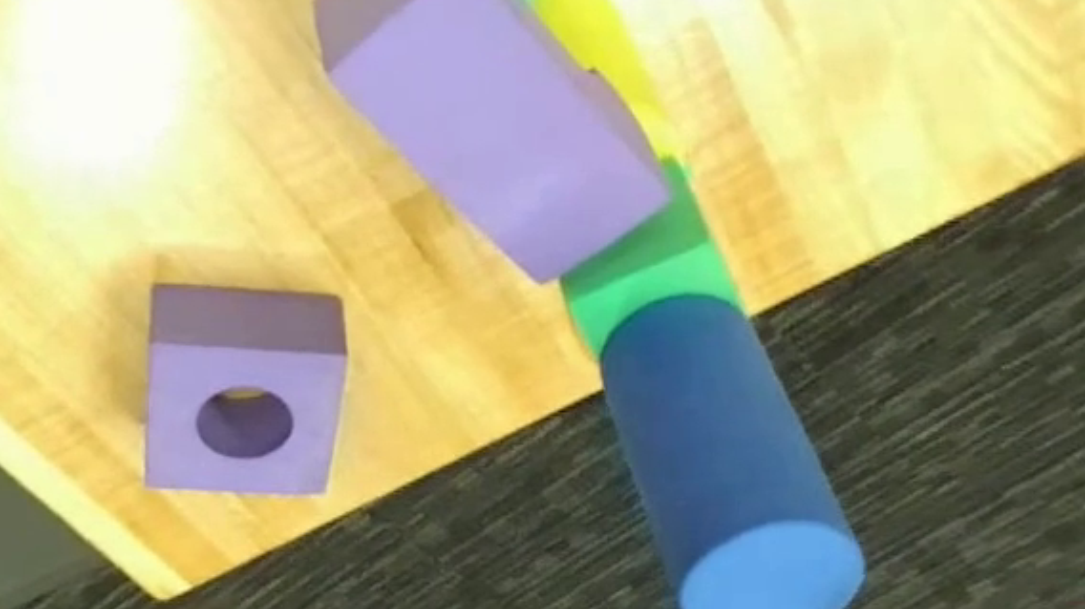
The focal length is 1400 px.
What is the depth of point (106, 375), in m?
0.585
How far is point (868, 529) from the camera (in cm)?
241.6
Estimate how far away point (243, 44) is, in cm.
48.2
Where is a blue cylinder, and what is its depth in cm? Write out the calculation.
Position in the image: (740, 506)
Edges: (644, 508), (805, 433)
Span in pixels = sqrt((805 - 644)^2 + (508 - 433)^2) = 178 px
Real span ≈ 3.8 cm
Depth = focal length * real span / span in pixels = 1400 * 3.8 / 178 = 29.9 cm
